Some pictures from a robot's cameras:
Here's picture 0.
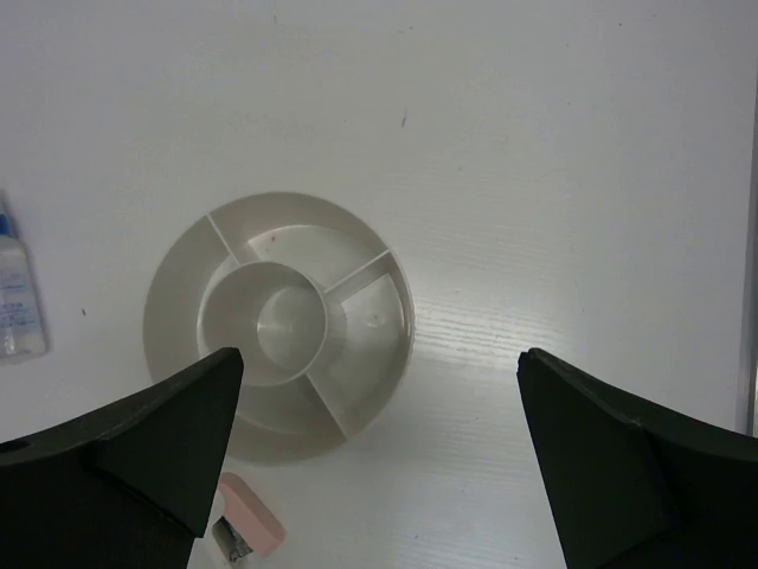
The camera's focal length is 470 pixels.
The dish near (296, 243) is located 18.1 centimeters from the end effector's fingertips.
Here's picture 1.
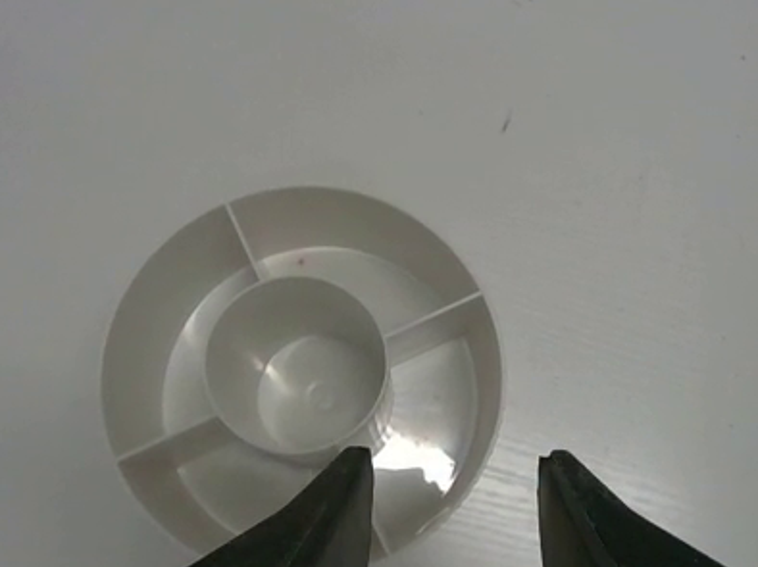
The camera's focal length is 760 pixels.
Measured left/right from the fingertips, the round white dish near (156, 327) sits 11.8 centimeters left.
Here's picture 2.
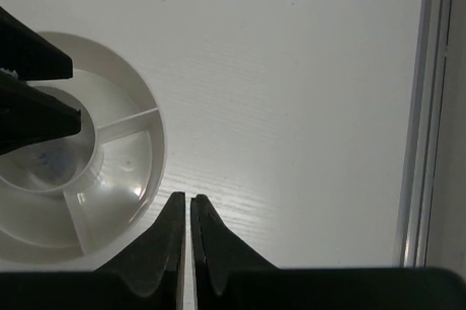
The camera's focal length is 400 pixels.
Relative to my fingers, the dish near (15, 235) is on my left.
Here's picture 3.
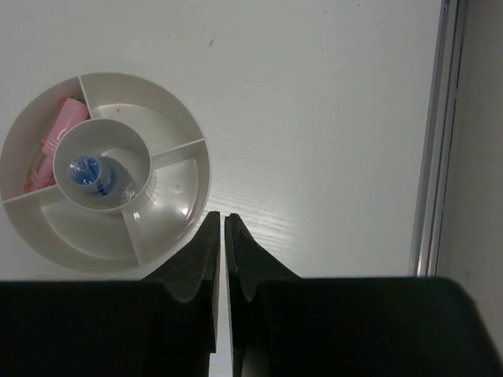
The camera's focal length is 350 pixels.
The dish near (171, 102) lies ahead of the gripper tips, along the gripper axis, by 13.8 centimeters.
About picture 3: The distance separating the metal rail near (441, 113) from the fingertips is 40.2 centimeters.
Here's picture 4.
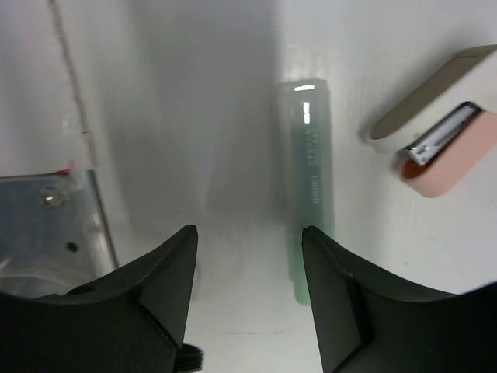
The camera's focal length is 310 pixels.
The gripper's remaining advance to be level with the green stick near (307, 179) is 2.5 centimeters.
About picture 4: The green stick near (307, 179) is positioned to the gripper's right.
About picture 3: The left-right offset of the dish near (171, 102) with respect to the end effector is 4.1 centimeters left.
